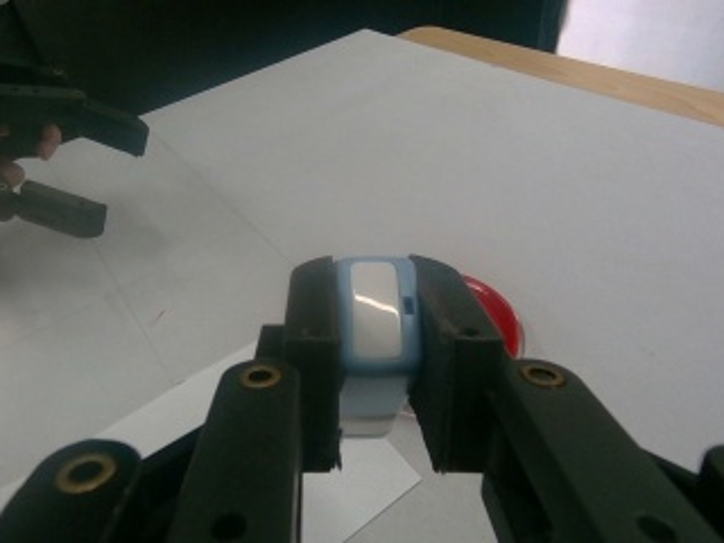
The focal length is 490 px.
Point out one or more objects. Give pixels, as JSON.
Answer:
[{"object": "red dish", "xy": [505, 317]}]

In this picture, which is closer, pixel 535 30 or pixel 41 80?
pixel 41 80

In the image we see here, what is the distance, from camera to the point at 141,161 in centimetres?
40.8

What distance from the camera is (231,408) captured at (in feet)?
0.202

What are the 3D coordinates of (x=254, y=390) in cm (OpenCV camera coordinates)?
(-1.5, 1.6, 6.6)

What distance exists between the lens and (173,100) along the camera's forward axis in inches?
43.56

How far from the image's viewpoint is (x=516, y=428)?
66 mm

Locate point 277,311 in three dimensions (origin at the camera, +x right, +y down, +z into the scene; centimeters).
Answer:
(-4.7, 2.2, 26.7)

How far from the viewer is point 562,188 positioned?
32.3cm

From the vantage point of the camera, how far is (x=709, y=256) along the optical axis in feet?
0.878

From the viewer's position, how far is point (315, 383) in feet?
0.243

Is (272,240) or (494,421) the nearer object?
(494,421)

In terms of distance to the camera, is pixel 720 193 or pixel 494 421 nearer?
pixel 494 421

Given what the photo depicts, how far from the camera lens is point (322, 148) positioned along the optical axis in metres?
0.395

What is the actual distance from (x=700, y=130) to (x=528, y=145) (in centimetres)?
11.5

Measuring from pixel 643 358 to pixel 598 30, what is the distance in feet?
5.611

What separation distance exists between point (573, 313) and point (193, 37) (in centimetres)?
108.2

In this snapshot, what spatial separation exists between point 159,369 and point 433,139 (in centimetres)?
26.2
